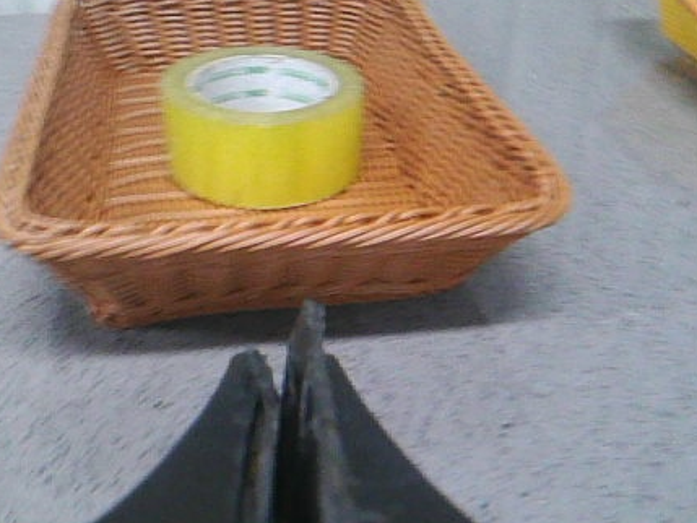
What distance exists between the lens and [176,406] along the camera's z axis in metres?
0.317

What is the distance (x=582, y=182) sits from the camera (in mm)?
481

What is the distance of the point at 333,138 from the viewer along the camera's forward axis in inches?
16.04

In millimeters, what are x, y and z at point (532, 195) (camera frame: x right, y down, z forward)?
(78, -28, 348)

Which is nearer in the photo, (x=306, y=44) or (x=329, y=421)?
(x=329, y=421)

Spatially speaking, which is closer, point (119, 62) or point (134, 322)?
point (134, 322)

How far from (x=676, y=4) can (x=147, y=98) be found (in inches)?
15.27

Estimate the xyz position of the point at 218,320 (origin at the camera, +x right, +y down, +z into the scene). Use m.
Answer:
(-0.059, 0.027, 0.362)

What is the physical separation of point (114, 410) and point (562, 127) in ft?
1.183

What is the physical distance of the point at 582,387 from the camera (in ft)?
1.114

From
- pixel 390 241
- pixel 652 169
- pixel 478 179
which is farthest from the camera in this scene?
pixel 652 169

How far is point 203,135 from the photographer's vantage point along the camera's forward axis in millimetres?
395

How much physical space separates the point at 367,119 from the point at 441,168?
0.110 meters

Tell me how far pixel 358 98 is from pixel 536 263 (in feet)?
0.409

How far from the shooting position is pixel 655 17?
74.2 centimetres

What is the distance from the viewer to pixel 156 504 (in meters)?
0.073

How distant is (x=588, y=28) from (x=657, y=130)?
0.212 metres

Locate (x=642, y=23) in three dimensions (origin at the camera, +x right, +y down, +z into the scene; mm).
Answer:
(261, -213, 728)

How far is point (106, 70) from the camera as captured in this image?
0.543 m

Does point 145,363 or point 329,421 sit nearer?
point 329,421

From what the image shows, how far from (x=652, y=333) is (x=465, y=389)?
97 millimetres

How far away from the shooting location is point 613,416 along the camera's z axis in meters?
0.327

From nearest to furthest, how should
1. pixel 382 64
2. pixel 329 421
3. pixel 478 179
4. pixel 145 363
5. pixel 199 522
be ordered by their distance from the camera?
pixel 199 522, pixel 329 421, pixel 145 363, pixel 478 179, pixel 382 64
